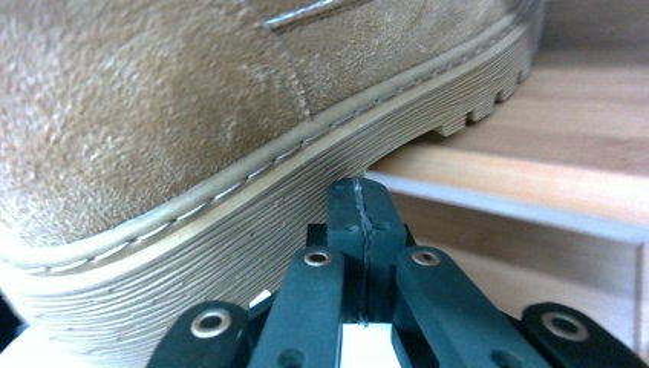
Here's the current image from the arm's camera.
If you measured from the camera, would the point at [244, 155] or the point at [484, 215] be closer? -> In the comparison between the point at [244, 155] and the point at [484, 215], the closer to the camera is the point at [244, 155].
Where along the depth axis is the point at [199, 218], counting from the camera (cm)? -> The point at [199, 218] lies at roughly 8.3 centimetres from the camera.
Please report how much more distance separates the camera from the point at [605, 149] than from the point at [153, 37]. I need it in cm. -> The distance from the camera to the point at [605, 149] exceeds that to the point at [153, 37] by 5.8 centimetres.
